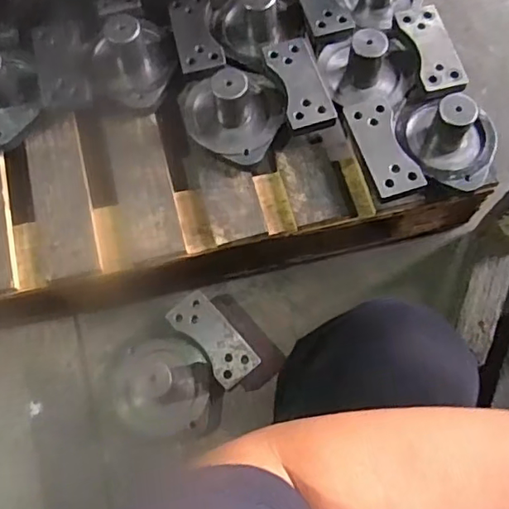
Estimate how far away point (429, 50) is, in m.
0.781
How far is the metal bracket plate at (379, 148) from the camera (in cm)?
73.0
